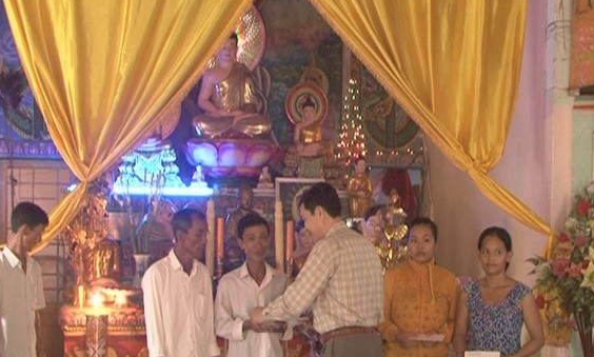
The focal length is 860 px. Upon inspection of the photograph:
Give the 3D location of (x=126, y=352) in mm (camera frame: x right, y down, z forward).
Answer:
(-1018, 1040, 5155)

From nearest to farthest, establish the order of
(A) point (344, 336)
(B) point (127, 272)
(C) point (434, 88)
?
1. (A) point (344, 336)
2. (C) point (434, 88)
3. (B) point (127, 272)

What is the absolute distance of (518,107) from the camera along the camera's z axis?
19.2ft

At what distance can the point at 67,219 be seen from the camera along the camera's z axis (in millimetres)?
4617

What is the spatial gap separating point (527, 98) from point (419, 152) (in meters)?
2.83

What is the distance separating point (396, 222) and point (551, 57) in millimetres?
1569

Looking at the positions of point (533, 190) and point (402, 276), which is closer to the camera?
point (402, 276)

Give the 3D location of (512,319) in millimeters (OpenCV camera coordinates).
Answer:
(1061, 695, 4255)

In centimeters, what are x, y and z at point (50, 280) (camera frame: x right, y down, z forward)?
(-214, 89, 745)

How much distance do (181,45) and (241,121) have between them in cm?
257

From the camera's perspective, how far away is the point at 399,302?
4439 millimetres

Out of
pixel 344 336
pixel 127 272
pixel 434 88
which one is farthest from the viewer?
pixel 127 272

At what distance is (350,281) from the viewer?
4.03 m

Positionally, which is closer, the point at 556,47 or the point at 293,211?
the point at 556,47

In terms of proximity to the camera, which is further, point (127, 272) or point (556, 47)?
point (127, 272)

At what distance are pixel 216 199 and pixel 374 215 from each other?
1.45m

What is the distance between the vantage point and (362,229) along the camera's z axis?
6.14 meters

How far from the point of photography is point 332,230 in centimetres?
413

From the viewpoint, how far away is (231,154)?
23.6ft

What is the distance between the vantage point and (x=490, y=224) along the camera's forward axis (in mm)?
6480

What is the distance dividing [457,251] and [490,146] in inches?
95.7

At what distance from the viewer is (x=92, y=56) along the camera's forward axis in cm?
480

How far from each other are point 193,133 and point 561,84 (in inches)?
146
